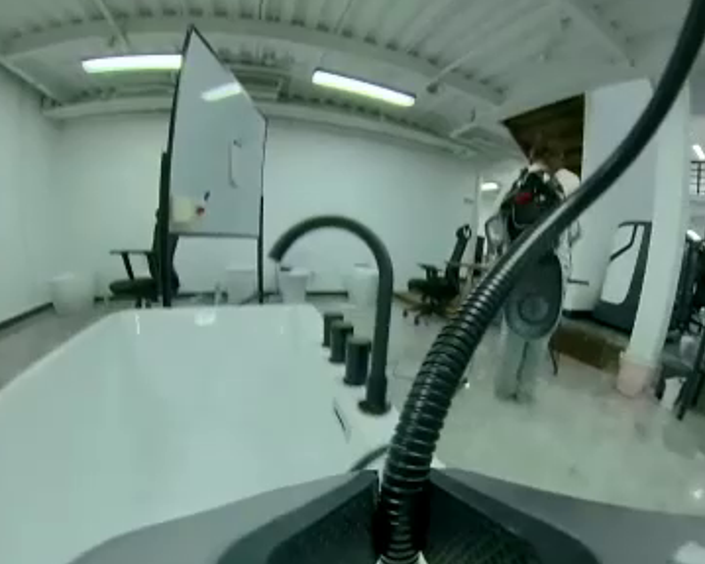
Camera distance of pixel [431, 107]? 376.6 cm.
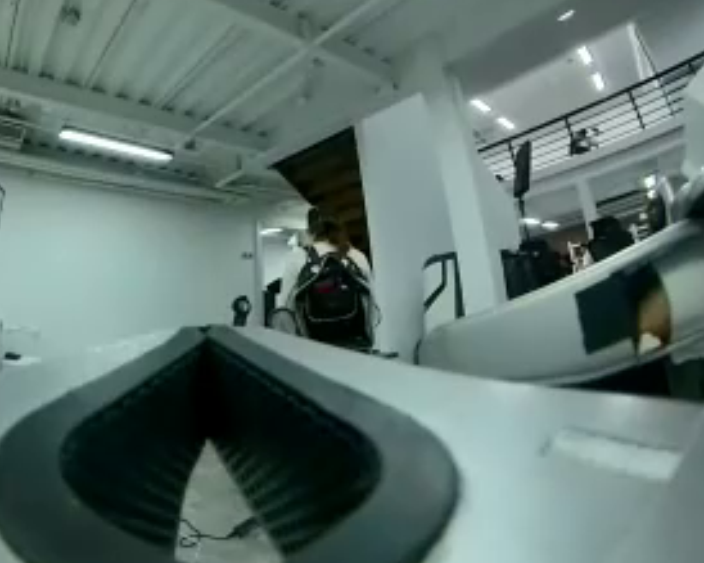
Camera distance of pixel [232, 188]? 481.4 cm.
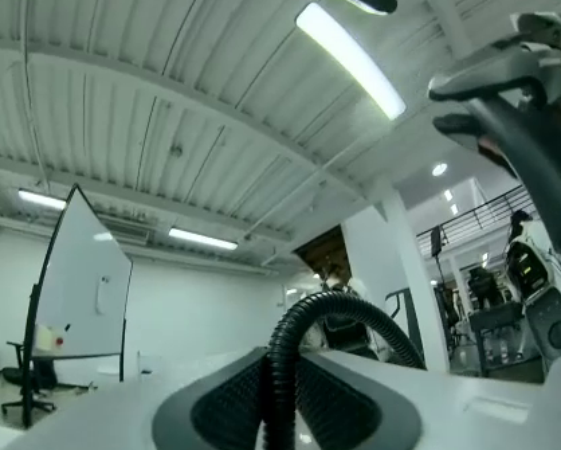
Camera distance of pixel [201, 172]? 245.7 cm.
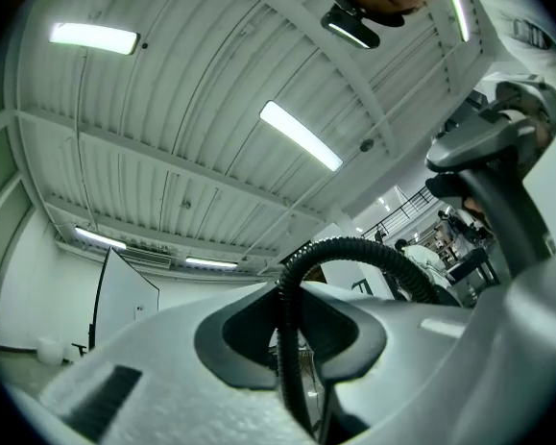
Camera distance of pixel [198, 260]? 279.0 cm.
